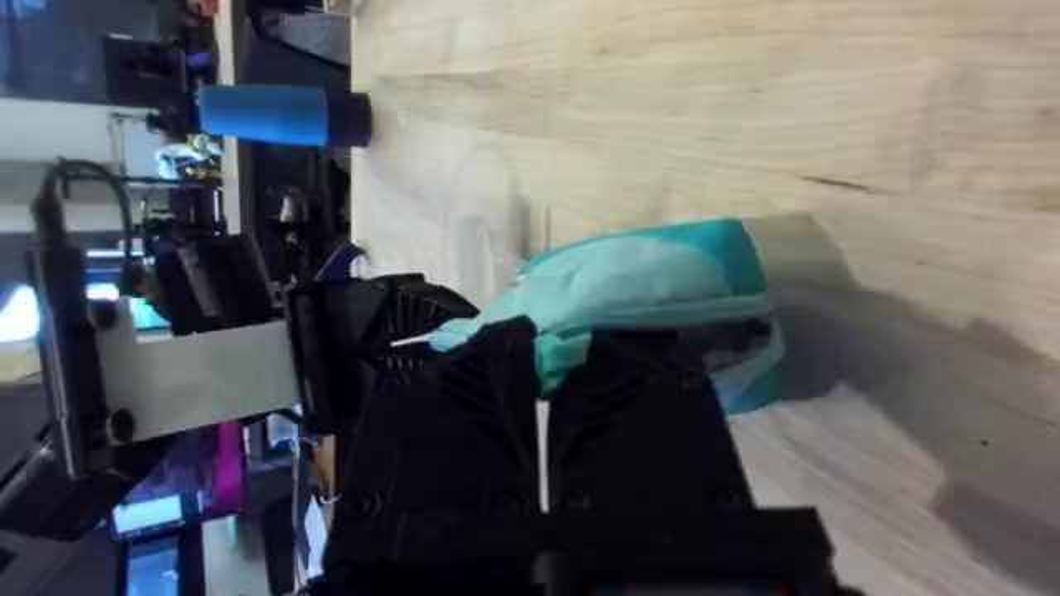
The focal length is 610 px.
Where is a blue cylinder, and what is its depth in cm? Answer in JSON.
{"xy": [284, 113], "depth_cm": 75.8}
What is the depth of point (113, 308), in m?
0.354
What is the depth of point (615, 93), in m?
0.351
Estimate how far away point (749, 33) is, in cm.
26.7
